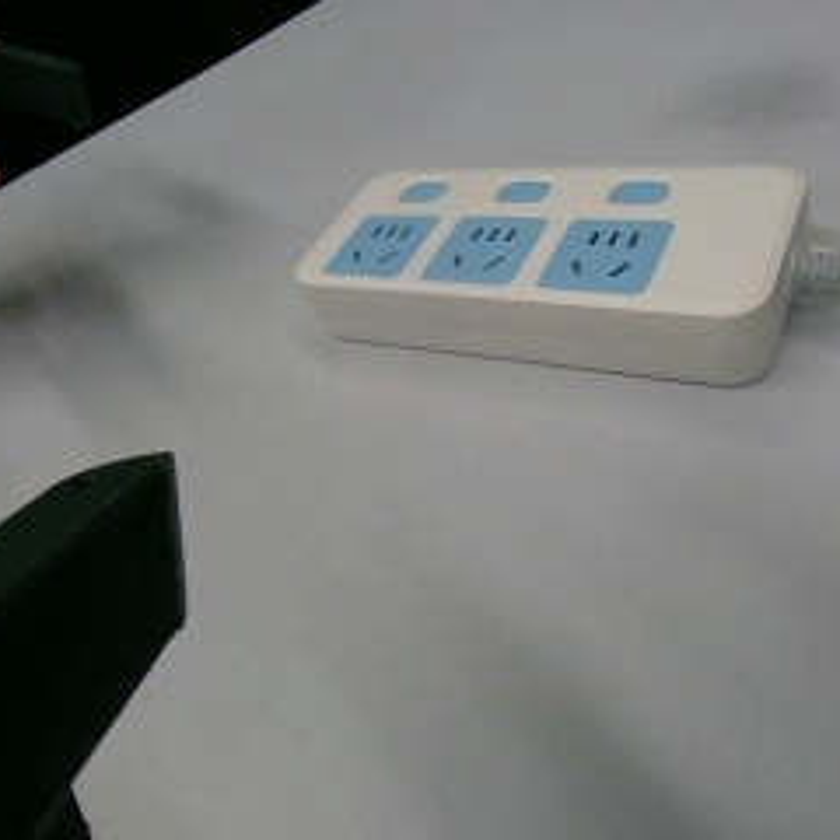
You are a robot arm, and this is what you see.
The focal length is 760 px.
Taking x to grow rightward, would the offset dx = x_centre - x_object for the power strip be positive or negative?
Answer: negative
To move the power strip toward the frame edge it is already nearest, should the wrist yaw right or left?
Answer: left
